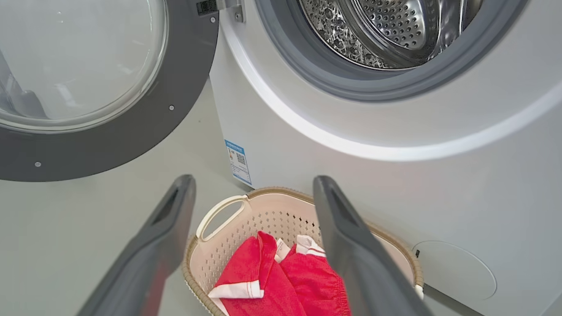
<question>The spot at pixel x=538, y=131 nearer to the lens than the red clothes at x=279, y=304?</question>
<answer>Yes</answer>
<question>Is the separation between the white washing machine at x=401, y=182 and the camera under 20 centimeters?</question>
<answer>No</answer>
<question>Give the depth of the spot at pixel x=12, y=231 relative to the camera. Measure in centimetres.</question>
<answer>65.9 centimeters</answer>
<question>I need the actual distance from the red clothes at x=279, y=304 to the white washing machine at x=401, y=182, not the on-screen one. Measure in centimetres.</question>
<answer>23.3 centimeters</answer>
<question>Could you estimate how far the spot at pixel x=72, y=113 is from the camera in centimetres?</question>
<answer>35.0 centimeters</answer>
<question>Determine whether the spot at pixel x=523, y=134 is positioned farther from the camera than the spot at pixel x=22, y=312.</question>
<answer>No</answer>
